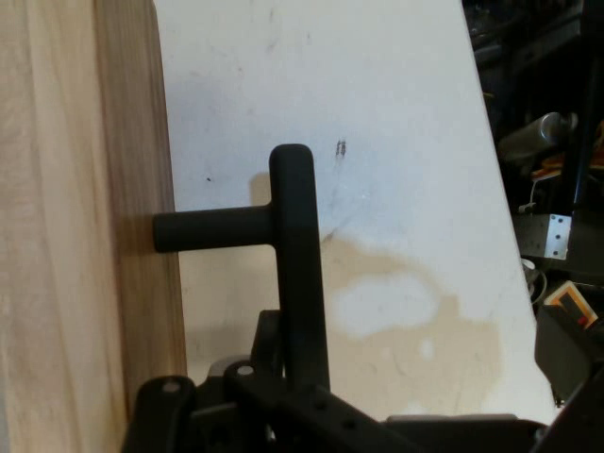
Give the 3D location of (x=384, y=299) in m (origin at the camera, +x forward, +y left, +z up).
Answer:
(0.268, -0.039, -0.035)

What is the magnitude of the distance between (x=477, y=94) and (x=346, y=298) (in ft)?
0.372

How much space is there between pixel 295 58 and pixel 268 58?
0.013 meters

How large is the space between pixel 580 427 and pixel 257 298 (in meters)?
0.179

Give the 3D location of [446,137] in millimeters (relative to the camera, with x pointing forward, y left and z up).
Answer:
(269, -68, 42)

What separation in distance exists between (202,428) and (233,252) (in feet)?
0.496

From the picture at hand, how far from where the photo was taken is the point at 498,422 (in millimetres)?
113

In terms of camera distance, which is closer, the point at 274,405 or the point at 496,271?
the point at 274,405

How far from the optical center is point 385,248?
26.8 cm

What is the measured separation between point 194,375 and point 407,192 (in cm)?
13.0

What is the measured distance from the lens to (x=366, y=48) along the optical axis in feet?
0.874

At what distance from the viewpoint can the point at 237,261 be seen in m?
0.265

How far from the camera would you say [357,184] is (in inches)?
10.51

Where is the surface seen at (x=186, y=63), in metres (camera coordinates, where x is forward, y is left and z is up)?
(0.263, 0.053, 0.074)

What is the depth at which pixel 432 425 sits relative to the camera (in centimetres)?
11.1

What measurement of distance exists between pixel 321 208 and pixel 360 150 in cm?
3.3

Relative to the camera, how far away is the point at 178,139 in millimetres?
262

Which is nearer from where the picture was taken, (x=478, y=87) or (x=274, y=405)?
(x=274, y=405)

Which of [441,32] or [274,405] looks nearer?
[274,405]

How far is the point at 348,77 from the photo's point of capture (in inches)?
10.48

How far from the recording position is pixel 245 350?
10.48 inches
